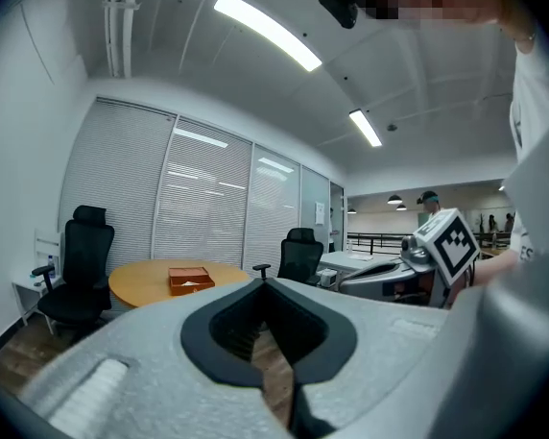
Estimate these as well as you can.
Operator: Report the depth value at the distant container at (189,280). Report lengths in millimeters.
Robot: About 794 millimeters
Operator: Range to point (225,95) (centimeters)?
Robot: About 165.5 centimeters
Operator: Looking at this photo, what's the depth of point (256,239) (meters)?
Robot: About 2.061 meters
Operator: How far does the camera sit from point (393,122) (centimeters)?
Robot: About 247.8 centimeters
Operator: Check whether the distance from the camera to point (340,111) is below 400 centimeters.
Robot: Yes
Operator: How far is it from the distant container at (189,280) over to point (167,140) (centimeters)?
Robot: About 152.1 centimeters
